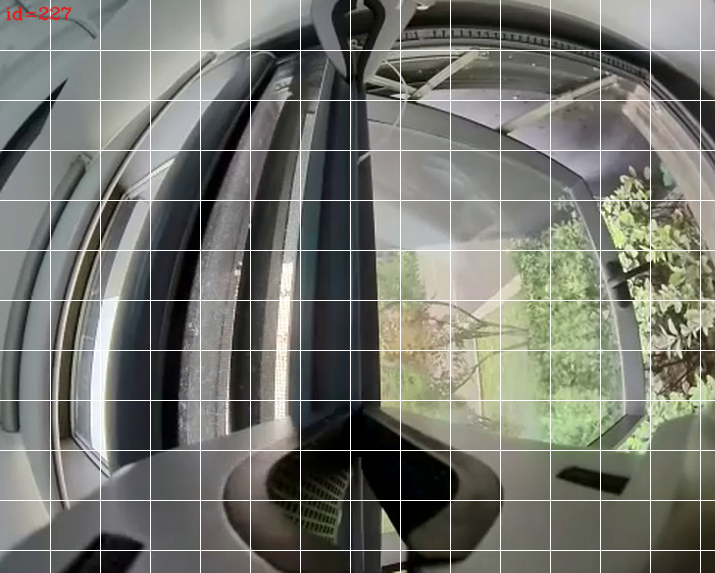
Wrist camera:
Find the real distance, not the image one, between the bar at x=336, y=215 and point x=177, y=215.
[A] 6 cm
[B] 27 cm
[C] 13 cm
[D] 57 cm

C

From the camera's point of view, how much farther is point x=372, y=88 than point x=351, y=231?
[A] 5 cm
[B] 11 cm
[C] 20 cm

C

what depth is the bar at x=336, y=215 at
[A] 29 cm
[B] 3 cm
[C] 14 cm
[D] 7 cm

C

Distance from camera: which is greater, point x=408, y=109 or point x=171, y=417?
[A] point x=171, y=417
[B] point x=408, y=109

B

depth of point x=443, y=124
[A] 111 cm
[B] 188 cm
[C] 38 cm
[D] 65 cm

C

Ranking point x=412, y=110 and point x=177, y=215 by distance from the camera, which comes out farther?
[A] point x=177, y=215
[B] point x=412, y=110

B

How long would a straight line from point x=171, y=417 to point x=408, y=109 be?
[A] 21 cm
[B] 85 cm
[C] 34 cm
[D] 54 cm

D

